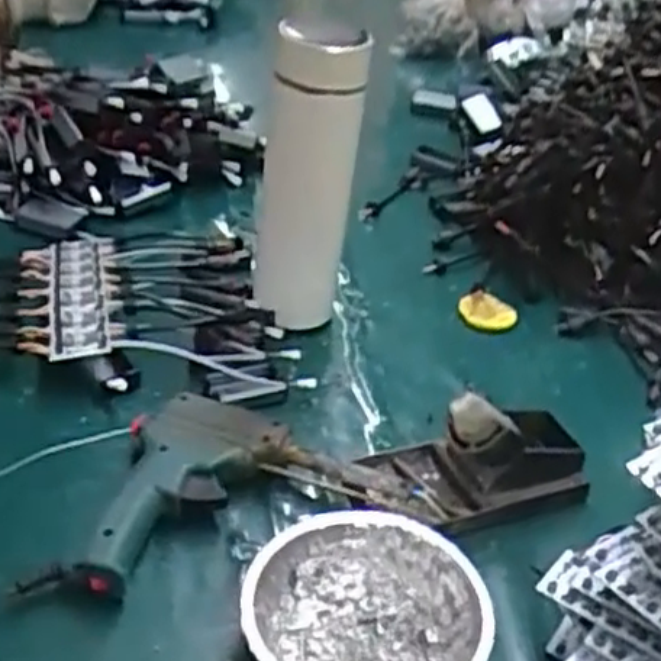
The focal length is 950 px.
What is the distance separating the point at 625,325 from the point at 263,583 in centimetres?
40.0

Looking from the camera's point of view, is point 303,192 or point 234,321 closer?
point 234,321

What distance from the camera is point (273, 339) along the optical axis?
70.7 cm

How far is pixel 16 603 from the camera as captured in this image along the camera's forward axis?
1.654ft

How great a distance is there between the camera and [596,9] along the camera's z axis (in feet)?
4.223

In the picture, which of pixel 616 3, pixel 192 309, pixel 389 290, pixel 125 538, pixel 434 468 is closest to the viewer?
pixel 125 538

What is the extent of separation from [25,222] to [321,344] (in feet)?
0.901

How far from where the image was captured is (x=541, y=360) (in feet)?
2.484

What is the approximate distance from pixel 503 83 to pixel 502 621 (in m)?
0.752

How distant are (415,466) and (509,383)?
138 mm

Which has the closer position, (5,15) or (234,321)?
(234,321)

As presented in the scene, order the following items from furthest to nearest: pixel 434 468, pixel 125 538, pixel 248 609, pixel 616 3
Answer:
pixel 616 3, pixel 434 468, pixel 125 538, pixel 248 609

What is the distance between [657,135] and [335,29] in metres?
0.307

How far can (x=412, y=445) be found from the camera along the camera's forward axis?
0.646m

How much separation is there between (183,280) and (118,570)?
0.935 ft

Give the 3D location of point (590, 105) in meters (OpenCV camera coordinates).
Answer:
(0.227, -0.196, 0.830)

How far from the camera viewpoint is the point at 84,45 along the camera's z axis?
3.314ft

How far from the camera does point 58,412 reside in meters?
0.637

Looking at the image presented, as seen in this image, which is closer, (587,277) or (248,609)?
(248,609)

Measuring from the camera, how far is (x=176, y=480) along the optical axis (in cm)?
56.6

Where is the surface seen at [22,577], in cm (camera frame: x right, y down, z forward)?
(-16.4, 13.2, 51.0)

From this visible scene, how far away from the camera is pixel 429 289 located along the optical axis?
31.67 inches

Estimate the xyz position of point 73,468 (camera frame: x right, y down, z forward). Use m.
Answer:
(-0.160, 0.086, 0.594)
